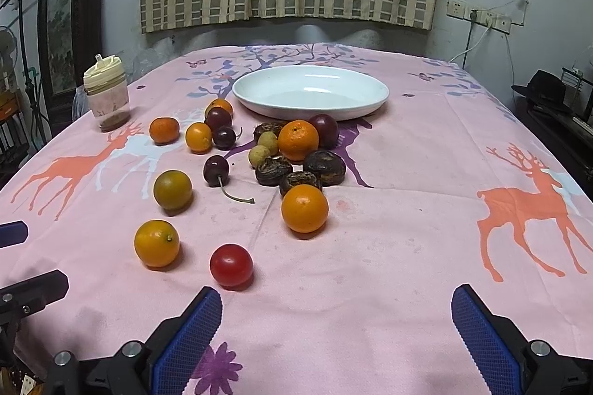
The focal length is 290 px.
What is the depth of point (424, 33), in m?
1.104
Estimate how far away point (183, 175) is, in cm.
23.6
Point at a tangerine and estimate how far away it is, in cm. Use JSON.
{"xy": [304, 208], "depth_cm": 21.3}
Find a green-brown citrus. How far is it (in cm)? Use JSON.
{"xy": [173, 190], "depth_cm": 22.3}
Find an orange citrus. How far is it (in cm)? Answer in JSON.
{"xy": [156, 242], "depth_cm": 17.3}
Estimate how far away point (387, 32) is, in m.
1.121
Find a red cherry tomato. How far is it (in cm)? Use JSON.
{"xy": [231, 265], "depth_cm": 17.3}
